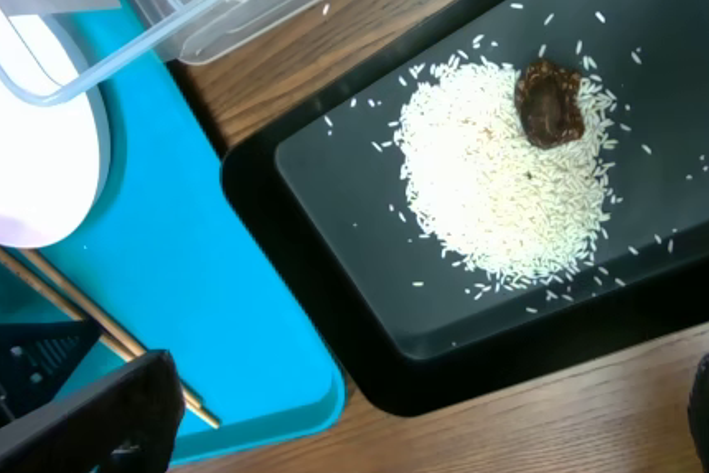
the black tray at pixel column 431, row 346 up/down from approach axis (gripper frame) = down: 16 centimetres
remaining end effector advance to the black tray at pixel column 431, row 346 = 20 centimetres
